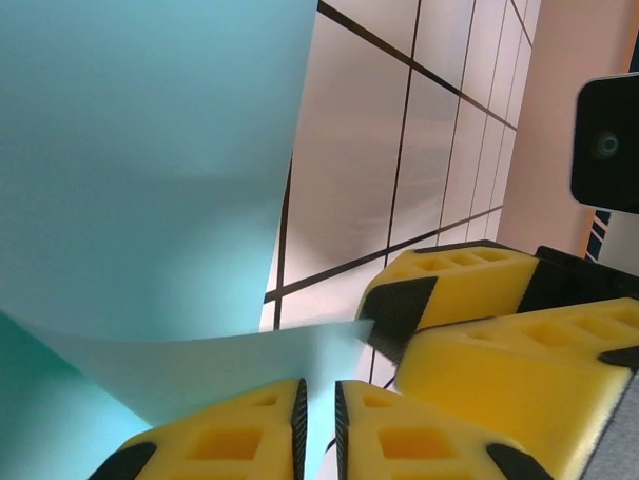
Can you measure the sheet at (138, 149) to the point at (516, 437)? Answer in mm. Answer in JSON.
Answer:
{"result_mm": 101}
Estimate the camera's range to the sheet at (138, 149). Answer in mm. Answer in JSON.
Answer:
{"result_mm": 95}
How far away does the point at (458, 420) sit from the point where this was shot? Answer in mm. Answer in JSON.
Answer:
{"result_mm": 71}
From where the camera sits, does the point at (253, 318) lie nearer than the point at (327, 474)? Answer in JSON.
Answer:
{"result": true}
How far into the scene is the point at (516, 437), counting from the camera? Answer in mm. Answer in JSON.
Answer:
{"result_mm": 82}
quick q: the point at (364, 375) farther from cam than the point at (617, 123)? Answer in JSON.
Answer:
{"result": true}
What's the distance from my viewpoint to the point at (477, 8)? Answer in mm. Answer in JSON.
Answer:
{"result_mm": 295}
